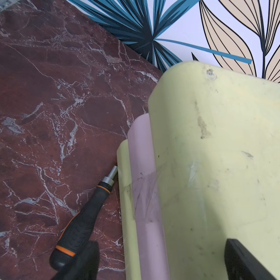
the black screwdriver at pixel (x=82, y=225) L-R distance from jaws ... 111mm left.
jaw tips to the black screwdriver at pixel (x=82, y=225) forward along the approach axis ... 107mm.
